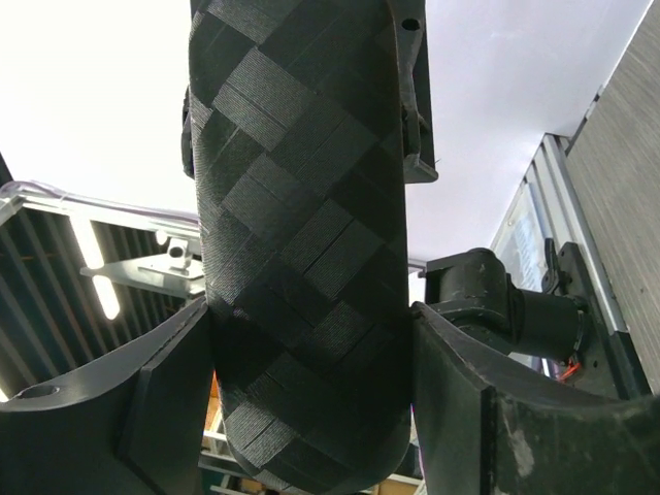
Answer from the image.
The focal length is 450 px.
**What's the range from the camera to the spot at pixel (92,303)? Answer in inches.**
135.7in

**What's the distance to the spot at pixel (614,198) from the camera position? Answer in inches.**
16.9in

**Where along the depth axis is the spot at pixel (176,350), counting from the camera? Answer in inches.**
4.0in

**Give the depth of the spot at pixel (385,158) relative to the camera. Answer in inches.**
4.7in

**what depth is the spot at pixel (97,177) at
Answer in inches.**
33.3in

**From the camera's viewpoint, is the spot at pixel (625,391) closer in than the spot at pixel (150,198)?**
Yes

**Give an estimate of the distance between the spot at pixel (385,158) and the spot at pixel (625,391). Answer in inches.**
13.4in

